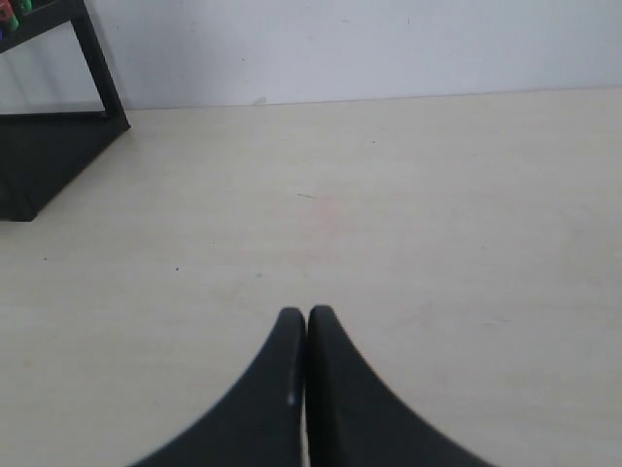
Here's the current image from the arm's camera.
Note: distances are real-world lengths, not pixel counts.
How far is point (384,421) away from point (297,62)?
62.7 cm.
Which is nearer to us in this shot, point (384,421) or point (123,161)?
Point (384,421).
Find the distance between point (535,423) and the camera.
27.1 cm.
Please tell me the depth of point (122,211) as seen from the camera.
50.9 cm.
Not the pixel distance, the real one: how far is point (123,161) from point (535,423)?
52.4 cm.
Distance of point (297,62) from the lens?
65.1 cm.
